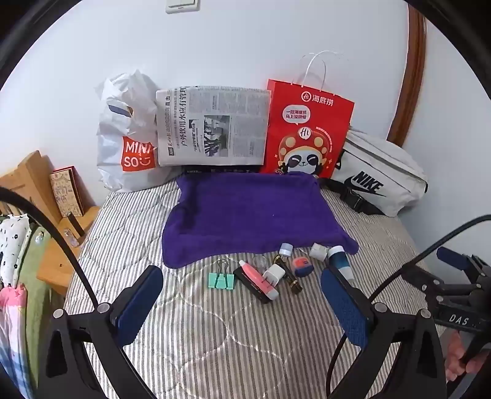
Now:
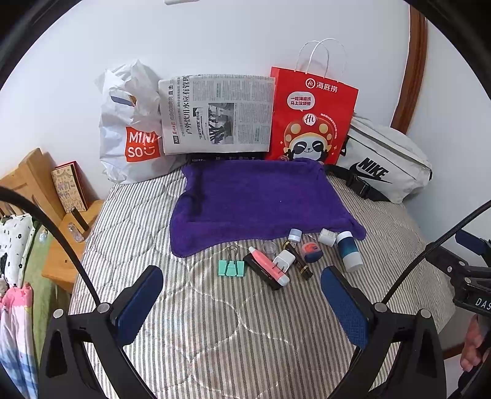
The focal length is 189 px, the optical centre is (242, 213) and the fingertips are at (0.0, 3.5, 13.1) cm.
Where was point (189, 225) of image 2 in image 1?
[181, 237]
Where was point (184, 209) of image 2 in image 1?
[176, 220]
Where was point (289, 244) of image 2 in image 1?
[280, 259]
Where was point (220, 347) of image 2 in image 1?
[208, 357]
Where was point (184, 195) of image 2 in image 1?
[177, 206]
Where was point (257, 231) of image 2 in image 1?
[248, 245]
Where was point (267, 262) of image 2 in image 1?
[257, 276]
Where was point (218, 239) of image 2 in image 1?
[209, 252]
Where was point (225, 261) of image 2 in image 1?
[215, 274]
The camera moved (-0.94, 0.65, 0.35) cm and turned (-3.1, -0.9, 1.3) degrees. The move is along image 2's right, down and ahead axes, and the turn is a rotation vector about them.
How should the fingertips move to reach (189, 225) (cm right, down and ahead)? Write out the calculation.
In image 1: (181, 237)
Lens distortion: small
Without the rotation = (181, 237) rotated by (3.1, 0.9, -1.3) degrees = (185, 228)
Parallax in x = 185 - 189 = -4 px, too small to triangulate
Depth ≈ 31.6 cm
Right of the camera ≈ -9.1 cm
Down from the camera ≈ 2.1 cm
From the fingertips = (right, down, depth) - fingertips = (-9.1, 2.1, 31.6) - (0.0, 3.5, 13.1) = (-9.1, -1.4, 18.5) cm
Between the fingers? no
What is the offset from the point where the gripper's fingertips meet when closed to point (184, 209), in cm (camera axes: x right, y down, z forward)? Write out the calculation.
In image 1: (176, 220)
Lens distortion: small
Without the rotation = (176, 220) rotated by (3.1, 0.9, -1.3) degrees = (179, 211)
Parallax in x = 179 - 184 = -5 px, too small to triangulate
Depth ≈ 34.0 cm
Right of the camera ≈ -10.8 cm
Down from the camera ≈ -0.7 cm
From the fingertips = (right, down, depth) - fingertips = (-10.8, -0.7, 34.0) - (0.0, 3.5, 13.1) = (-10.8, -4.2, 20.9) cm
Between the fingers? no
